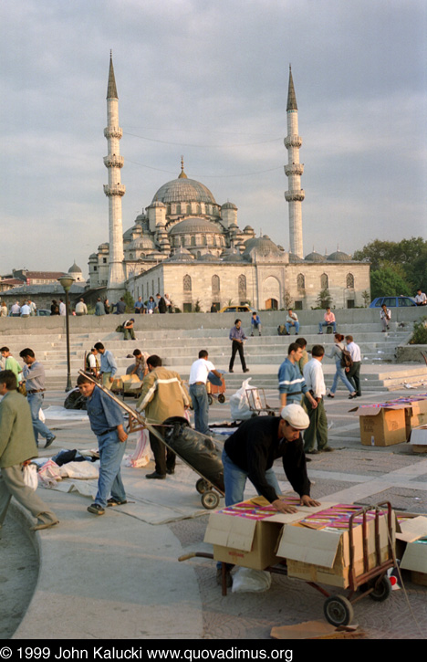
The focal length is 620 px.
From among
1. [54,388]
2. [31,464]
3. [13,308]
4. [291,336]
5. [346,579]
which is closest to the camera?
[346,579]

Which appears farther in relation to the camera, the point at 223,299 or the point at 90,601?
the point at 223,299

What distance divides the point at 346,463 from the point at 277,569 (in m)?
4.21

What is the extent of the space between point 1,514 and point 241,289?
5777 centimetres

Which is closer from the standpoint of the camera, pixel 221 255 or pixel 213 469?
pixel 213 469

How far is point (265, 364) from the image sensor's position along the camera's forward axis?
22578mm

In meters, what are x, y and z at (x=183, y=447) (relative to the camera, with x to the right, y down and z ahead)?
(-0.30, 1.17, 6.21)

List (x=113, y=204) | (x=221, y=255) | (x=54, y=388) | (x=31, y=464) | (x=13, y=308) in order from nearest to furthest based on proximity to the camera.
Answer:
(x=31, y=464) → (x=54, y=388) → (x=13, y=308) → (x=113, y=204) → (x=221, y=255)

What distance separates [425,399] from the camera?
9.57 m

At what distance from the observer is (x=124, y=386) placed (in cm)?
1502

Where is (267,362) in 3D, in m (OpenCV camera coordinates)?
(2.02, 1.19, 22.95)

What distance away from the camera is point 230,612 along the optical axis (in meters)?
3.77

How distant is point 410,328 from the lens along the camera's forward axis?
2731 centimetres

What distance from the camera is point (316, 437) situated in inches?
342

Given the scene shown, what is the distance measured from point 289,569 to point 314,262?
63.7m

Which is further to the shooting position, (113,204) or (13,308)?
(113,204)

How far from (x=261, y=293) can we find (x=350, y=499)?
5760 cm

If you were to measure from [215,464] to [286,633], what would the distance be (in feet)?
9.23

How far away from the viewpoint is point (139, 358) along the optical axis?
12.8 m

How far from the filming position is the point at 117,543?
511cm

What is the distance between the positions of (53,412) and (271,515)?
1119 cm

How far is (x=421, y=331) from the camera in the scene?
888 inches

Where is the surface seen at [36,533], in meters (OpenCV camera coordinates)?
(-1.57, 1.80, 5.49)
